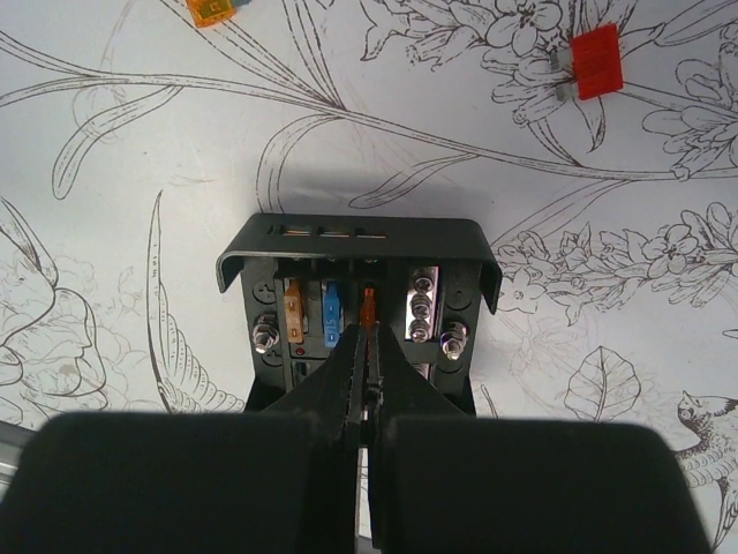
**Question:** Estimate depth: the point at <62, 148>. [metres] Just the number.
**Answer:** 0.156

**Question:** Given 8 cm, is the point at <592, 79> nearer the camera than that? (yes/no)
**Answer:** No

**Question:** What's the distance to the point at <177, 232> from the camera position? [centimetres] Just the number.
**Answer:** 17.1

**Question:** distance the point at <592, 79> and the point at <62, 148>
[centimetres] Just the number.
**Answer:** 17.6

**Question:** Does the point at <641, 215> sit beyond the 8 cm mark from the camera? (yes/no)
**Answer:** Yes

